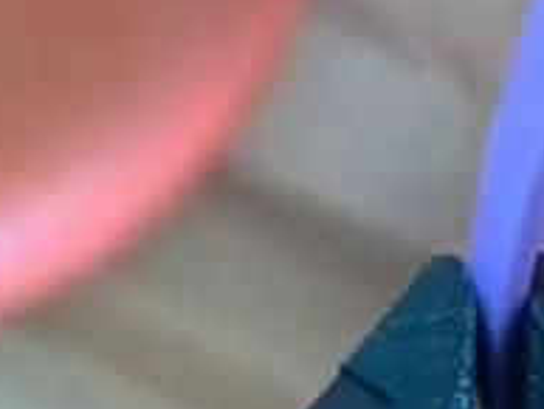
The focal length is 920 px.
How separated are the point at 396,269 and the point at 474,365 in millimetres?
143

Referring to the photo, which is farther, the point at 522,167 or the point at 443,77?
the point at 443,77

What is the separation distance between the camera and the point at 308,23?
0.204 m

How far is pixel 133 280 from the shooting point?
0.219 m

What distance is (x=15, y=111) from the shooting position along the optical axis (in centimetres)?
20.2

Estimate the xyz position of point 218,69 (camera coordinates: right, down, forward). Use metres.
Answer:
(-0.010, -0.027, 0.182)

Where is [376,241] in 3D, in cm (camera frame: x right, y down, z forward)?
(2.5, 0.9, 21.8)

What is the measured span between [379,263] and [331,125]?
0.117 ft

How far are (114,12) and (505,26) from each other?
8.7 centimetres

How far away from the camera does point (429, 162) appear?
0.700 ft

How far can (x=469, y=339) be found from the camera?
0.081 meters

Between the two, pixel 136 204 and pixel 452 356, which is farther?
pixel 136 204

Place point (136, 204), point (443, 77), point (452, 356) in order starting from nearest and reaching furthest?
1. point (452, 356)
2. point (136, 204)
3. point (443, 77)

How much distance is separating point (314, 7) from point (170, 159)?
49mm

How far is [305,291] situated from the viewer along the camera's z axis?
22.1 cm

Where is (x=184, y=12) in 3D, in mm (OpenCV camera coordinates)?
(-18, -40, 192)

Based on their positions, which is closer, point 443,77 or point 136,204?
point 136,204

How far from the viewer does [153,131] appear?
0.190 metres

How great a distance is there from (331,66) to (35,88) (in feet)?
0.209

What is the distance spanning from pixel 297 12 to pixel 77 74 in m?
0.049

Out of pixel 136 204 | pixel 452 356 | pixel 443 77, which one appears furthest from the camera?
pixel 443 77

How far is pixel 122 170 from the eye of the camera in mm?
191

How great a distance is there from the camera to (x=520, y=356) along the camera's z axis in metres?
0.087
